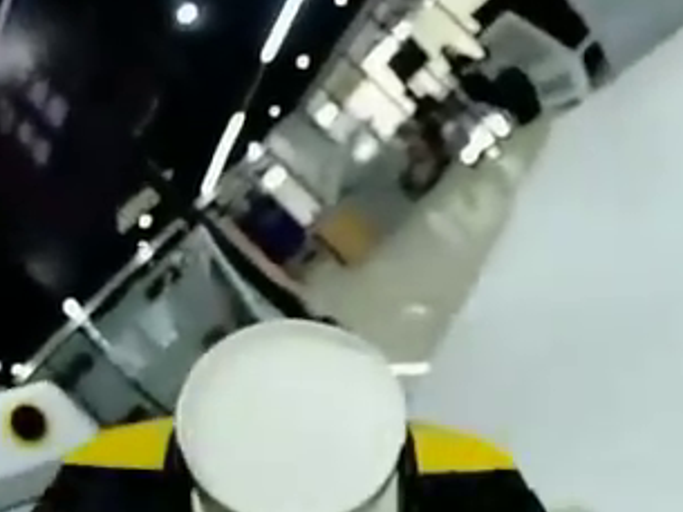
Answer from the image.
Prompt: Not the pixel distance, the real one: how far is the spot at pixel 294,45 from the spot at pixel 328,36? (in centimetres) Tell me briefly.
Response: approx 50.5 cm

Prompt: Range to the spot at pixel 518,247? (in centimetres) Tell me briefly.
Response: The spot at pixel 518,247 sits about 79.6 cm away.

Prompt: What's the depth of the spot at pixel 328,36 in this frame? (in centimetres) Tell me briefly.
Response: I'd estimate 572.4 cm.

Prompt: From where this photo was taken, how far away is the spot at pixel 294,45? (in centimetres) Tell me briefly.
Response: It's roughly 554.3 cm from the lens.

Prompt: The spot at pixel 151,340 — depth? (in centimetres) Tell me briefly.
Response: Estimated at 601.0 cm.

